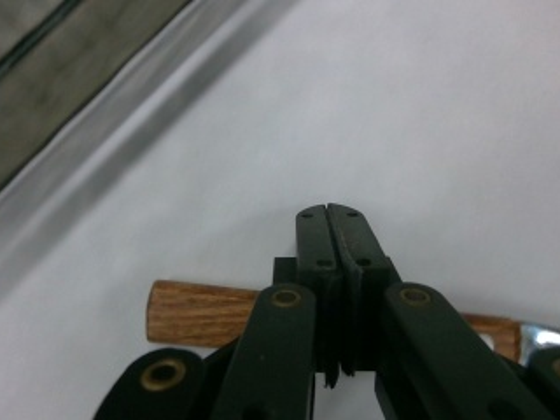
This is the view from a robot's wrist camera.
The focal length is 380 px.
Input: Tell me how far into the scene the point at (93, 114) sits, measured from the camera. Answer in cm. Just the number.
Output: 11.7
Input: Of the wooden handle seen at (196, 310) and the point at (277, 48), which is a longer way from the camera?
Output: point at (277, 48)
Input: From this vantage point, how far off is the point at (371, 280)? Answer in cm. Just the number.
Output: 7.3
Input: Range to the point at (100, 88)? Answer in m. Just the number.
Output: 0.113
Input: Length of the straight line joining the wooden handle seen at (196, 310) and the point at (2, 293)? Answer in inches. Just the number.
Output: 2.5
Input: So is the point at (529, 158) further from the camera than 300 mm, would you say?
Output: No
